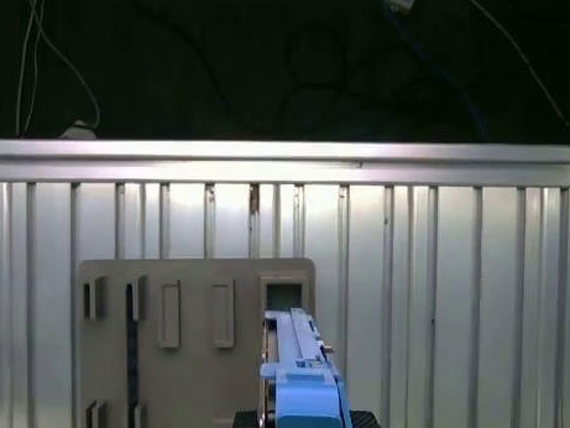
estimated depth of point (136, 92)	1.25 metres
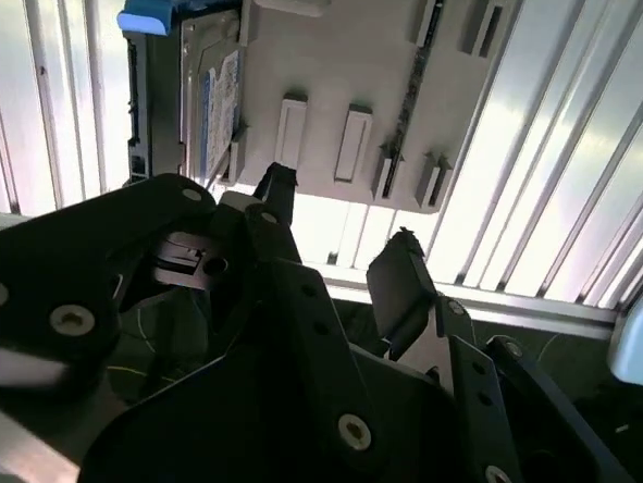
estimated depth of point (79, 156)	0.34 metres
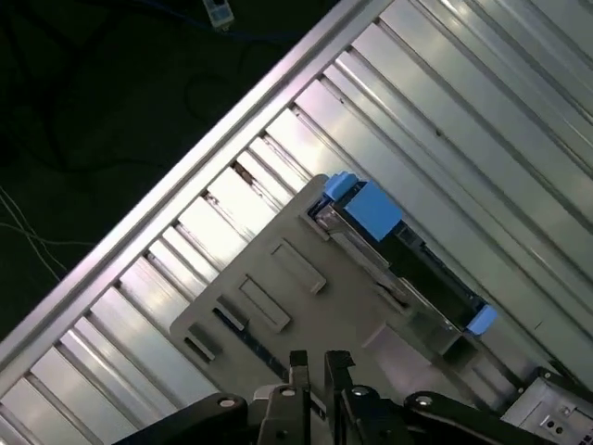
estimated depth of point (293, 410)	0.10 metres
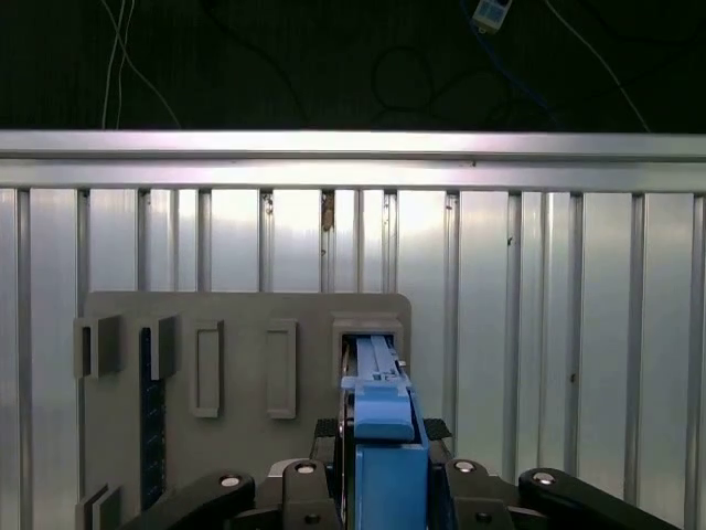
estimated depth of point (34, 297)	0.28 metres
